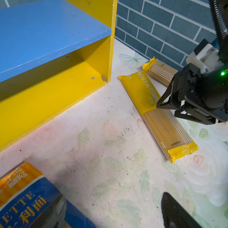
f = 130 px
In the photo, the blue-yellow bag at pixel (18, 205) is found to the left of the gripper.
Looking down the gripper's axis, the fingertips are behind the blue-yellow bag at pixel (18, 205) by 5.4 centimetres.
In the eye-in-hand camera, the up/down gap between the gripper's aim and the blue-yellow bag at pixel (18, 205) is 8.8 centimetres down.
